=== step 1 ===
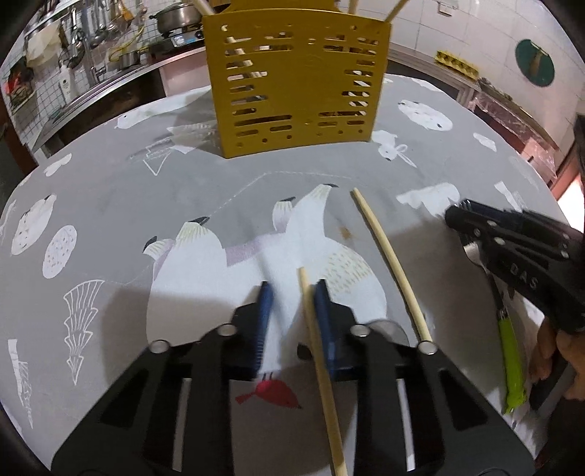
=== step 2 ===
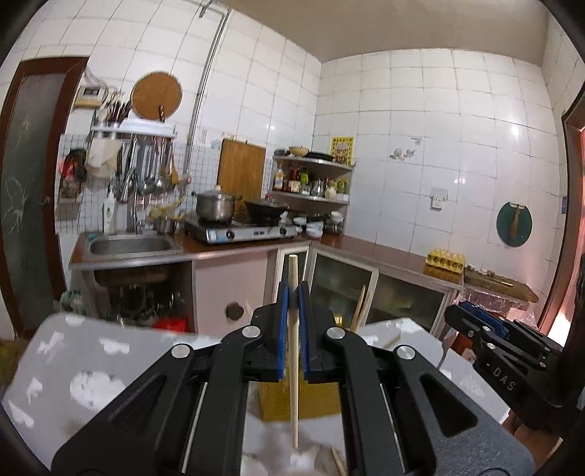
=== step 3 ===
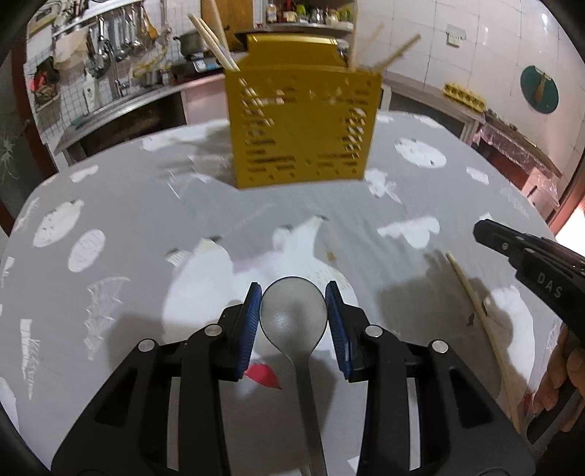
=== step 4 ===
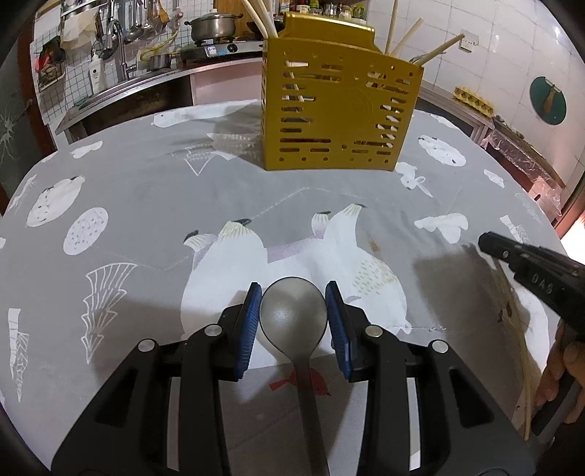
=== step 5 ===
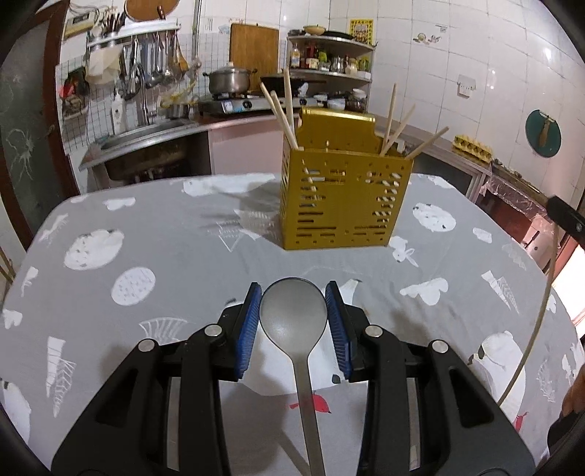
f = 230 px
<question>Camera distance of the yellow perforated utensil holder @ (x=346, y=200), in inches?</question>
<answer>10.0 inches</answer>
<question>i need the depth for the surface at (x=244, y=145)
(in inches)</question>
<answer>44.9 inches</answer>
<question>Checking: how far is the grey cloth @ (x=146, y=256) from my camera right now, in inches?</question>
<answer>9.9 inches</answer>
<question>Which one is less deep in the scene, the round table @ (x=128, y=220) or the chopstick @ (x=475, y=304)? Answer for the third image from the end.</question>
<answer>the chopstick</answer>
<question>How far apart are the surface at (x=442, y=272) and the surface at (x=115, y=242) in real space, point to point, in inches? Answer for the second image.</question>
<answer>76.6 inches</answer>
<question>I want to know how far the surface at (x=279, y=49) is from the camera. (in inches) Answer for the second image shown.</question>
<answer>66.3 inches</answer>
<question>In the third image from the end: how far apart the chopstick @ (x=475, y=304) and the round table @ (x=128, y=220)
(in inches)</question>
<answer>14.4 inches</answer>
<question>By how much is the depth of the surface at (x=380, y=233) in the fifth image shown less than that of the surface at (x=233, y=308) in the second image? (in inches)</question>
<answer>40.9 inches</answer>
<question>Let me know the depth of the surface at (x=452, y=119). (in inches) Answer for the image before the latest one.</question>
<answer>34.0 inches</answer>
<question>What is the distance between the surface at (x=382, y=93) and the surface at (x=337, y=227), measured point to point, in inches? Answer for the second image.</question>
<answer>54.9 inches</answer>
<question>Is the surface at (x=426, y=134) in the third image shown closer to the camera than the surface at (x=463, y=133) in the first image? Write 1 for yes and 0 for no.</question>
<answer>0</answer>
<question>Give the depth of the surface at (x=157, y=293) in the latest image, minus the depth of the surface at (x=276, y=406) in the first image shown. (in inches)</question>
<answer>4.8 inches</answer>
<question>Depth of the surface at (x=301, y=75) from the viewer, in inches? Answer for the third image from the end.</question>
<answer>6.4 inches</answer>
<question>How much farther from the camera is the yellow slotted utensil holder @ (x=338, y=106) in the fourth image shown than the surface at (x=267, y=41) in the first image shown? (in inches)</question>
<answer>2.4 inches</answer>
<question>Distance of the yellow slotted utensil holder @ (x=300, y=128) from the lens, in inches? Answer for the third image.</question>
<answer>8.0 inches</answer>
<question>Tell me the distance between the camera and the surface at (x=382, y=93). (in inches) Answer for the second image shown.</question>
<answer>68.5 inches</answer>
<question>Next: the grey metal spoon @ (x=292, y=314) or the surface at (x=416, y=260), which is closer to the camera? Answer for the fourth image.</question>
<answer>the grey metal spoon @ (x=292, y=314)</answer>
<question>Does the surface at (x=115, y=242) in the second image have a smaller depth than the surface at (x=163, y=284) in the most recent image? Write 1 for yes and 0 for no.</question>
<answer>0</answer>
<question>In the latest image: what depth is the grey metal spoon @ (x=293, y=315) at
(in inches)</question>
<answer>4.3 inches</answer>
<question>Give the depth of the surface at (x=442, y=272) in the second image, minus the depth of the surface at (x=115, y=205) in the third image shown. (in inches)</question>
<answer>39.4 inches</answer>
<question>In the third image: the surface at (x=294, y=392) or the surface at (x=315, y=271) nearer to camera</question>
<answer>the surface at (x=294, y=392)</answer>
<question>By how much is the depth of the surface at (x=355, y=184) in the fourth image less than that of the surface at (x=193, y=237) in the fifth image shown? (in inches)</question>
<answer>3.0 inches</answer>
